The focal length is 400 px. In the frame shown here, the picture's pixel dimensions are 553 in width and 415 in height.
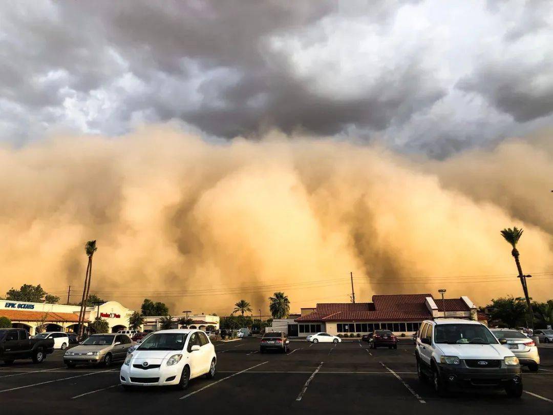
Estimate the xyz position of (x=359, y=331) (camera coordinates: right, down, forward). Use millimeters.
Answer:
(14628, 21740, 69938)

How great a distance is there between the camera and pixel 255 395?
1162cm

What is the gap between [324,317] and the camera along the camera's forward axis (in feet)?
236

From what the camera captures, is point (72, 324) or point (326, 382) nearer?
point (326, 382)

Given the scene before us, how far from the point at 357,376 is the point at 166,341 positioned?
777 cm

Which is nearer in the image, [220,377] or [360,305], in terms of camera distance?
[220,377]

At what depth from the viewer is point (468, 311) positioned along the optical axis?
69188 mm

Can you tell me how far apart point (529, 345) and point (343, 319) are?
55972mm

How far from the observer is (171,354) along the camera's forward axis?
1179 centimetres

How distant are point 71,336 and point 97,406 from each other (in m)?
42.6

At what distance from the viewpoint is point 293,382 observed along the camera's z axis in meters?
14.0

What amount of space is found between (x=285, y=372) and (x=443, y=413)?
9261 mm

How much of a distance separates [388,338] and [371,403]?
89.3ft

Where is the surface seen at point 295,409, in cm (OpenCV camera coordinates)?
(45, 486, 958)

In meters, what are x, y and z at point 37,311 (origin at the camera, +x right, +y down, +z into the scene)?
(-36.16, 15.66, 60.09)

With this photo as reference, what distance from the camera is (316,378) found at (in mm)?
15250

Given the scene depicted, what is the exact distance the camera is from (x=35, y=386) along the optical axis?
536 inches

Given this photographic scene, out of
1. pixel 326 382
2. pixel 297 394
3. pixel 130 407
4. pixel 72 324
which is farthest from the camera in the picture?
pixel 72 324

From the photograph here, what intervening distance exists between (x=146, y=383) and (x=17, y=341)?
14803 mm

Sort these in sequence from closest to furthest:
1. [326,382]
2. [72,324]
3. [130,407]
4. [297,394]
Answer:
[130,407]
[297,394]
[326,382]
[72,324]

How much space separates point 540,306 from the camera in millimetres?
65812

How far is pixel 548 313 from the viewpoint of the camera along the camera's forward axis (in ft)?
205
